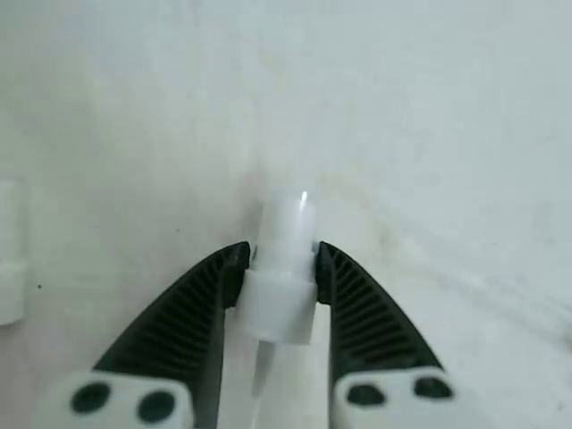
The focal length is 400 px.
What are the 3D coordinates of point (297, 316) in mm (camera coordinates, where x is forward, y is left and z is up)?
(126, -1, -32)

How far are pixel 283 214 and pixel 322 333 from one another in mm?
49

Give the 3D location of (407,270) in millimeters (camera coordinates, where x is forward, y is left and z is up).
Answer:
(145, -41, -20)

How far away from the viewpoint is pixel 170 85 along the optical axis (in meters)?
0.138

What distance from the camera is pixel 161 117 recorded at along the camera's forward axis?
13.9 cm

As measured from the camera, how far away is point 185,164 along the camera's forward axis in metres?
0.140

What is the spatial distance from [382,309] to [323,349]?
2.08 inches

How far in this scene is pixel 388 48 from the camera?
14.3cm

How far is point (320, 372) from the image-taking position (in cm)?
14.8

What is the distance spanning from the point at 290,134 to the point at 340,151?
0.019 metres

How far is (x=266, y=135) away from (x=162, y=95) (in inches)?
1.50

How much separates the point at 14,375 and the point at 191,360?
94mm

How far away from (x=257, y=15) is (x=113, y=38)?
0.050 meters

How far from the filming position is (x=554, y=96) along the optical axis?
0.489 ft

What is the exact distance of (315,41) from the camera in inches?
5.54

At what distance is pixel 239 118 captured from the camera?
0.139m

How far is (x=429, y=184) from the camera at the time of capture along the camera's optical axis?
0.145m

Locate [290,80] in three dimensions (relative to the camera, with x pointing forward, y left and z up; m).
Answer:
(0.140, 0.001, 0.047)
